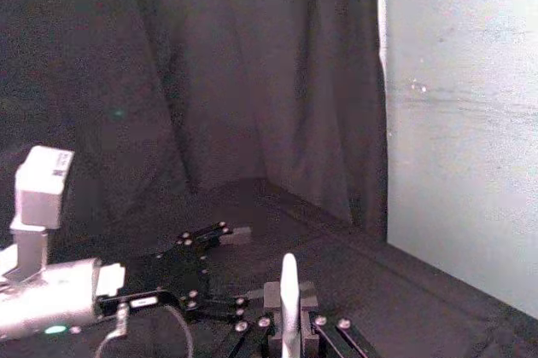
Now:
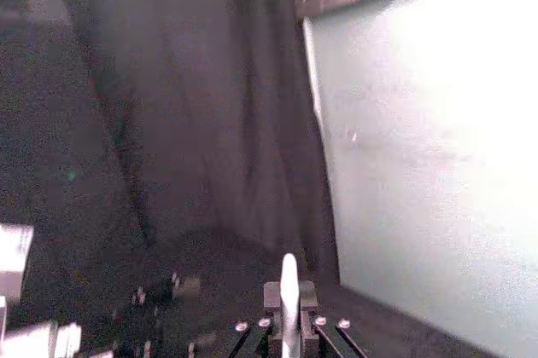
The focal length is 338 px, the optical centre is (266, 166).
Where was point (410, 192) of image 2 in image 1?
[484, 154]
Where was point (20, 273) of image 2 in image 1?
[56, 196]
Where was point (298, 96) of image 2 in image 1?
[362, 39]
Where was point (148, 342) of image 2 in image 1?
[193, 290]
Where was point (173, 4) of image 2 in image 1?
out of view
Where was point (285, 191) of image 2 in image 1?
[337, 145]
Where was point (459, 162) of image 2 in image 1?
out of view
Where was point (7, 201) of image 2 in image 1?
[58, 135]
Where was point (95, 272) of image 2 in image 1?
[140, 212]
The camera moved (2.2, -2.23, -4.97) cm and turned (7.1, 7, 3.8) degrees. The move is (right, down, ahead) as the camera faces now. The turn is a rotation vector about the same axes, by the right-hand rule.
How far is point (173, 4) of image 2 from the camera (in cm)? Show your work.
Match in image 1: out of view, so can't triangulate
Depth ≈ 72.4 cm
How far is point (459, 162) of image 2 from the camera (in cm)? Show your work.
Match in image 1: out of view, so can't triangulate
Depth ≈ 64.5 cm
